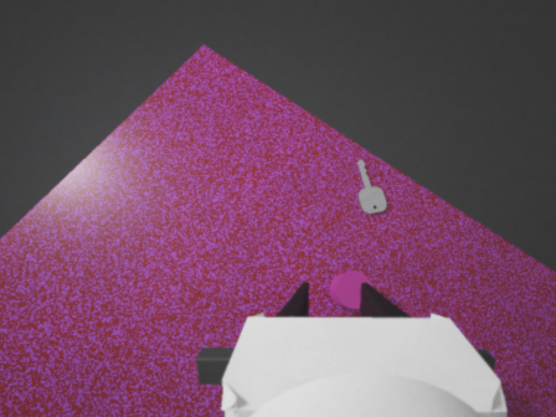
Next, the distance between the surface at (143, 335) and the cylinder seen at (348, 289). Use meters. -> 0.173
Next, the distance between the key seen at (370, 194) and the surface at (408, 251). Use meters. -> 0.069
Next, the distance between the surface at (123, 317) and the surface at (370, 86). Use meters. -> 1.225
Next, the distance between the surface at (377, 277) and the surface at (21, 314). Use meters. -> 0.299
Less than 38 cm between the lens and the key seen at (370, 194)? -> yes
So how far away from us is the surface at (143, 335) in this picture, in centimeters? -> 25.2
